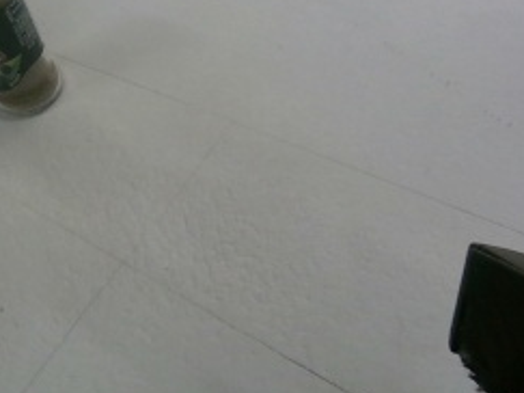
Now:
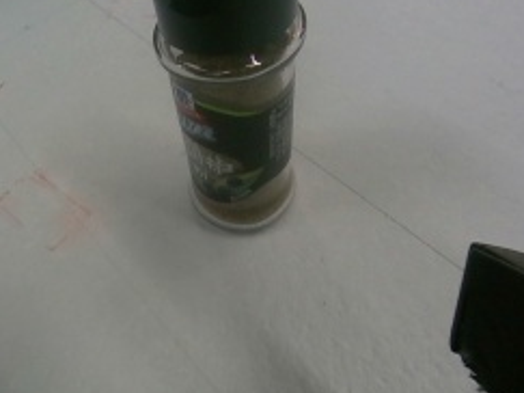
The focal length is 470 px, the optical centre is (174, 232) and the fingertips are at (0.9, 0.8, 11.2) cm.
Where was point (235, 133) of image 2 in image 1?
out of view
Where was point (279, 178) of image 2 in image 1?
[39, 63]
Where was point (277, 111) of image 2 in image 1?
[10, 8]
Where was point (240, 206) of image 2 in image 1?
[20, 90]
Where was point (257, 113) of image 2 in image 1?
out of view
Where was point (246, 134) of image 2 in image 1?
out of view
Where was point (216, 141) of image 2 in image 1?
out of view
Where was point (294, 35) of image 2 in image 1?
out of view
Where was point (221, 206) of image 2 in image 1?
[7, 94]
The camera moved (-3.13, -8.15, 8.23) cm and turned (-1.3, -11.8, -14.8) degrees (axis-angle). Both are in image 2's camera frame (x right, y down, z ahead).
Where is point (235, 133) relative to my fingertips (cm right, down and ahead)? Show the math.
Same point in image 1: out of view, so can't triangulate
Estimated depth ≈ 13.8 cm
Right of the camera = (x - centre x) * depth / focal length = (235 - 174) * 13.8 / 470 = 1.8 cm
Down from the camera = (y - centre y) * depth / focal length = (133 - 232) * 13.8 / 470 = -2.9 cm
From the fingertips = (right, down, depth) - fingertips = (1.8, -2.9, 13.8) - (0.9, 0.8, 11.2) = (0.9, -3.7, 2.6) cm
Is that point where the fingertips would close? no
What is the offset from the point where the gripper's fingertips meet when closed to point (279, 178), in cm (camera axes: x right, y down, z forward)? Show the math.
Same point in image 1: (39, 63)
Lens distortion: small
Without the rotation = (39, 63) rotated by (1.3, 11.8, 14.8) degrees = (185, 40)
Parallax in y = 40 - 178 = -138 px
Pixels from centre = 40 - 232 = -192 px
Depth = (focal length * move down - pixels from centre * move ahead) / parallax = (470 * (-8.15) - (-192) * 8.23) / (-138) = (-3830.5 - (-1580.16)) / (-138) = -2250.34 / (-138) = 16.3 cm
Right of the camera = (x - centre x) * depth / focal length = (279 - 174) * 16.3 / 470 = 3.6 cm
Down from the camera = (y - centre y) * depth / focal length = (178 - 232) * 16.3 / 470 = -1.9 cm
From the fingertips = (right, down, depth) - fingertips = (3.6, -1.9, 16.3) - (0.9, 0.8, 11.2) = (2.7, -2.7, 5.1) cm
Is that point where the fingertips would close? no
